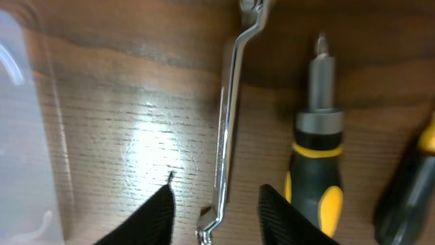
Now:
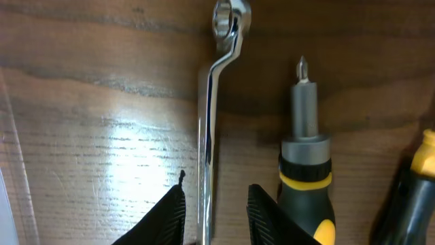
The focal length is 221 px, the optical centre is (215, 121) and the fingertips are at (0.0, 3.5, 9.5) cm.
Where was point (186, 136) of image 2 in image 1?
[208, 105]
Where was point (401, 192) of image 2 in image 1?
[407, 167]
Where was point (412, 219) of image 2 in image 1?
[417, 193]
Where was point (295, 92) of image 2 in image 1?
[313, 65]
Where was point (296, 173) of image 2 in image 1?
[309, 141]
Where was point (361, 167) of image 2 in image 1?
[371, 143]
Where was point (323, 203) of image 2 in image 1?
[332, 171]
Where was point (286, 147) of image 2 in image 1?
[301, 117]
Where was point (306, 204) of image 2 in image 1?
[315, 170]
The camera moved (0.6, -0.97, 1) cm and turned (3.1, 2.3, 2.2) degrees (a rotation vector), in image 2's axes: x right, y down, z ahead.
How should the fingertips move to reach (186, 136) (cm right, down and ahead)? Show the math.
Match in image 1: (208, 105)
Lens distortion: small
With the camera's turn undone = (208, 105) rotated by (-3.1, -2.3, -2.2) degrees = (199, 117)
Parallax in y = 117 - 136 = -19 px
Pixels from centre = 117 - 121 = -4 px
Depth = (focal length · move down - pixels from centre · move ahead) / parallax = (221 · (-0.97) - (-4) · 1) / (-19) = (-214.37 - (-4)) / (-19) = -210.37 / (-19) = 11.1 cm
Right of the camera = (x - centre x) · depth / focal length = (186 - 215) · 11.1 / 221 = -1.5 cm
Down from the camera = (y - centre y) · depth / focal length = (136 - 121) · 11.1 / 221 = 0.8 cm
Offset = (right, down, depth) - fingertips = (-1.5, 0.8, 11.1) - (0.0, 3.5, 9.5) = (-1.5, -2.7, 1.6) cm
Would closing now pinch that exact spot? no
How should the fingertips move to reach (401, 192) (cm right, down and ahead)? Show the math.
Match in image 1: (407, 167)
Lens distortion: small
With the camera's turn undone = (407, 167) rotated by (-3.1, -2.3, -2.2) degrees = (396, 171)
Parallax in y = 171 - 192 = -21 px
Pixels from centre = 171 - 121 = 50 px
Depth = (focal length · move down - pixels from centre · move ahead) / parallax = (221 · (-0.97) - 50 · 1) / (-21) = (-214.37 - 50) / (-21) = -264.37 / (-21) = 12.6 cm
Right of the camera = (x - centre x) · depth / focal length = (401 - 215) · 12.6 / 221 = 10.6 cm
Down from the camera = (y - centre y) · depth / focal length = (192 - 121) · 12.6 / 221 = 4.0 cm
Offset = (right, down, depth) - fingertips = (10.6, 4.0, 12.6) - (0.0, 3.5, 9.5) = (10.6, 0.5, 3.1) cm
Would closing now pinch that exact spot? no
